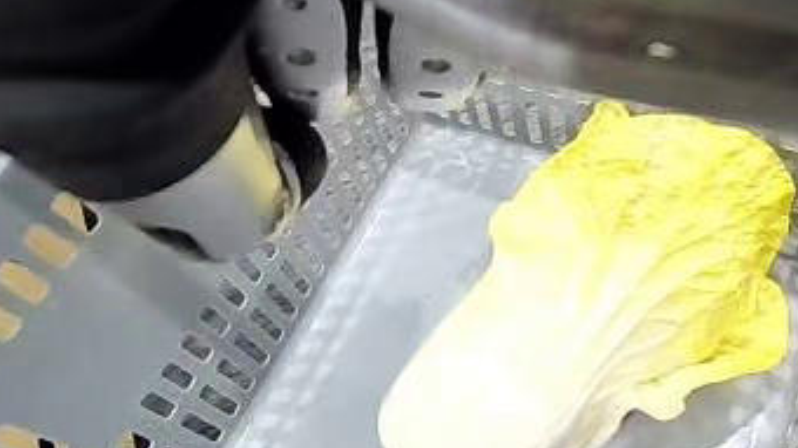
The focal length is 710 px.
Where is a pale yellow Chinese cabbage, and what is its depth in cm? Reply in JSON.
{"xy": [623, 277], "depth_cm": 24.5}
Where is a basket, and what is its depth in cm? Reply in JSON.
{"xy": [85, 444], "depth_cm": 26.1}
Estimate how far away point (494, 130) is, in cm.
35.1
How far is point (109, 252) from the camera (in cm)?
24.7
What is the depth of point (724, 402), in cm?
26.6
